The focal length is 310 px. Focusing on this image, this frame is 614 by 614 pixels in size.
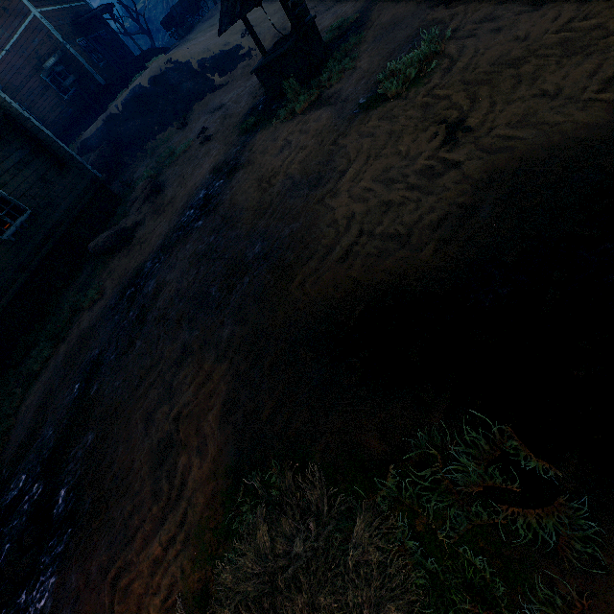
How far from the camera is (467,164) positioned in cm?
296

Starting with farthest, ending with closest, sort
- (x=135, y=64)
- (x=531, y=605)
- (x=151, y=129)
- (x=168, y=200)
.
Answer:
(x=135, y=64), (x=151, y=129), (x=168, y=200), (x=531, y=605)

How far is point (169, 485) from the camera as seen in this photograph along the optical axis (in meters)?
2.88

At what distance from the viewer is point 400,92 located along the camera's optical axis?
4480 mm

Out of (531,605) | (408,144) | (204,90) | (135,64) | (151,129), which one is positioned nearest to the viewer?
(531,605)

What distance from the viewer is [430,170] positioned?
128 inches

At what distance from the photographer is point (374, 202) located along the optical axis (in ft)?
11.2

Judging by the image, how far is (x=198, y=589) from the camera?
2.19 meters

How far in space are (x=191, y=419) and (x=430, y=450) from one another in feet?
7.84

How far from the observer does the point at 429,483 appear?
1764mm

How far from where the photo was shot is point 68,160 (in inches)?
446

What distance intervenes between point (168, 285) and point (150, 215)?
462 centimetres

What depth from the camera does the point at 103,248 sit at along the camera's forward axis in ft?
28.3

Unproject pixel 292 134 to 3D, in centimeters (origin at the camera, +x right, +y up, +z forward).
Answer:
(-30, 351, 626)

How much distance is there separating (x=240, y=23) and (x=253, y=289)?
18.3m

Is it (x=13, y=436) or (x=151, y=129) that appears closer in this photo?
(x=13, y=436)

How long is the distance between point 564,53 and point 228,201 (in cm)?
519

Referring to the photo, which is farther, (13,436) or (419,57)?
(13,436)

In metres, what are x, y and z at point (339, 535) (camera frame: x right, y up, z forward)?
(0.19, -1.35, 1.81)

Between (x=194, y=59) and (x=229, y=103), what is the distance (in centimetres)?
573

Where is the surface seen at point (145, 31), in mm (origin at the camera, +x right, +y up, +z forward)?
(-13263, 22629, 25188)

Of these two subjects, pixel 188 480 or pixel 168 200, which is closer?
pixel 188 480

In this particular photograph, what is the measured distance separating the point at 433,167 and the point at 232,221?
3.50 metres
